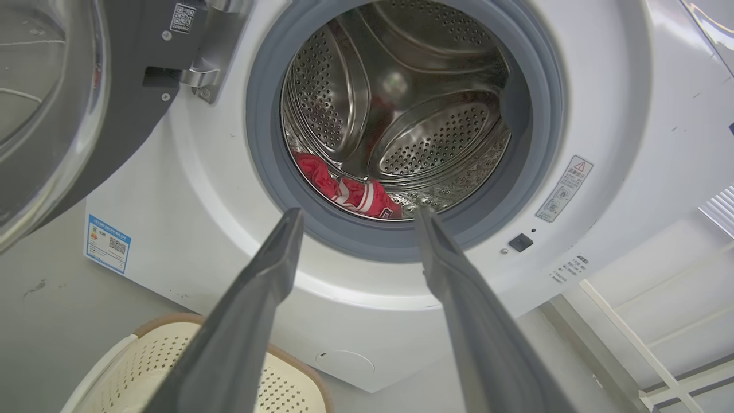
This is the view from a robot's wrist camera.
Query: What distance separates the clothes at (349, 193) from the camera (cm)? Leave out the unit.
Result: 52.6
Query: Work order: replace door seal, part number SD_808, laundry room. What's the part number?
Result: SD_808
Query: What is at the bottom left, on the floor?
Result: It is a cream-coloured basket with small holes and a brown rim.
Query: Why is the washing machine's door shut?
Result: The washing machine's door is actually open, not shut.
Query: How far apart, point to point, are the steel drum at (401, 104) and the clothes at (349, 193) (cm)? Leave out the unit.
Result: 28.0
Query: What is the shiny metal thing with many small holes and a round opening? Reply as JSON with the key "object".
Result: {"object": "washing machine drum"}
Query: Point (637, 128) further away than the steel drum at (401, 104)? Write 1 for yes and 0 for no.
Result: 0
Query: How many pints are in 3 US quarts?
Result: 6 US pints
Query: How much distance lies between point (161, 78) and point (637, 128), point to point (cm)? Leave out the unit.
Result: 44.7
